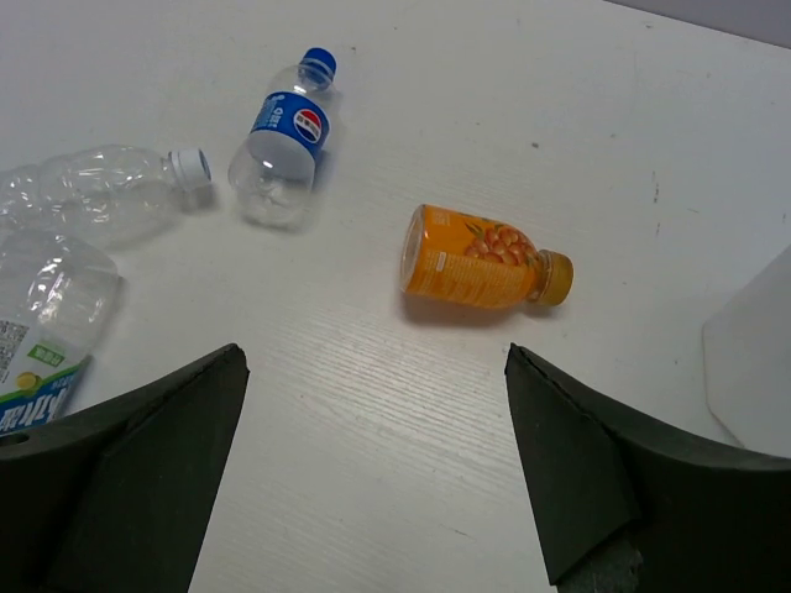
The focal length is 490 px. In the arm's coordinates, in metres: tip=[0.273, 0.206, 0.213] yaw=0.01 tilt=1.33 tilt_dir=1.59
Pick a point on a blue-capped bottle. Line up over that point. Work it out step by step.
Blue-capped bottle: pixel (273, 167)
Where the gripper would land: (392, 454)
Gap right in the picture ≈ -0.094 m
Gap up in the picture ≈ 0.208 m
Picture right, in the arm's axes = (cos(yaw), sin(yaw)) = (cos(0.01), sin(0.01)) = (1.000, 0.010)
Picture up, in the arm's axes = (-sin(yaw), cos(yaw)) = (-0.010, 1.000)
Move = gap right · picture right + gap up · picture up = -0.094 · (1.000, 0.010) + 0.208 · (-0.010, 1.000) = (-0.096, 0.207) m
Goal = tip + move = (0.273, 0.206) + (-0.096, 0.207) = (0.177, 0.413) m
Length of the move = √((-0.096)² + 0.207²) = 0.228 m
Lined up before moving (within 0.02 m)? 0.228 ≥ 0.02, so no
